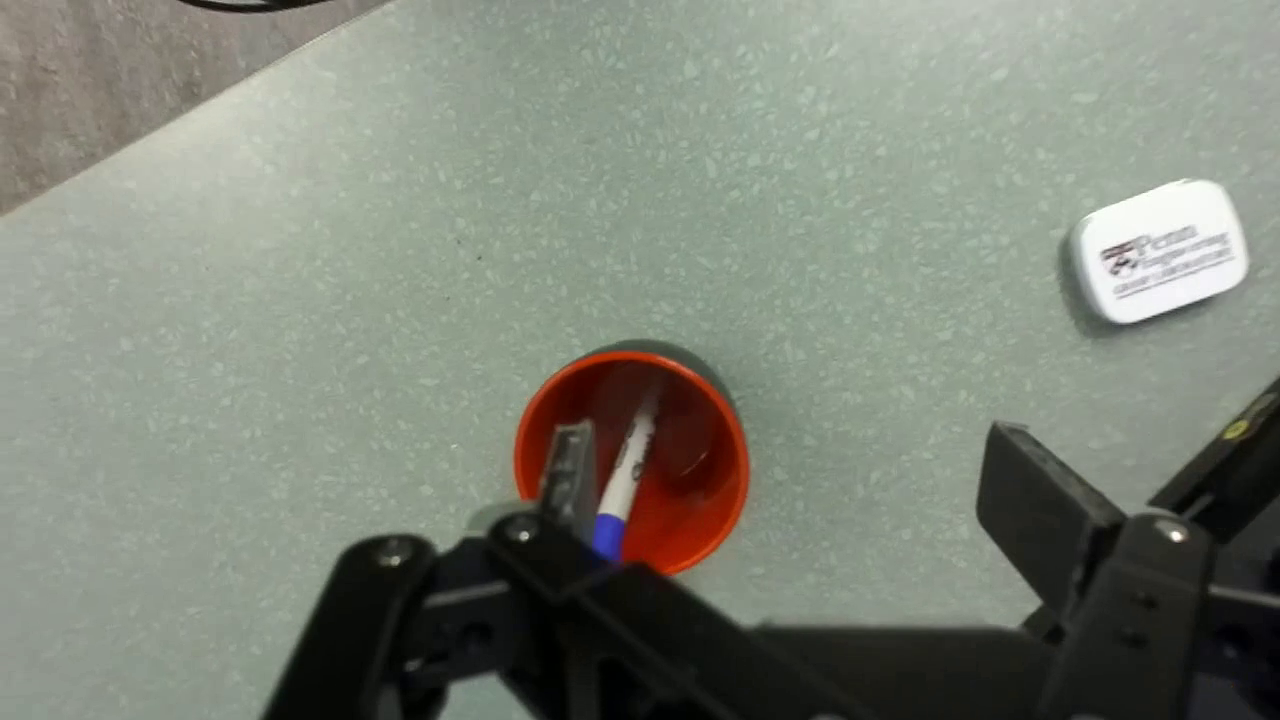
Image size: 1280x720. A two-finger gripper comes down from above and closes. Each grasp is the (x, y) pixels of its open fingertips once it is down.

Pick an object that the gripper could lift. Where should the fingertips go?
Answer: [[1048, 286], [1251, 215]]

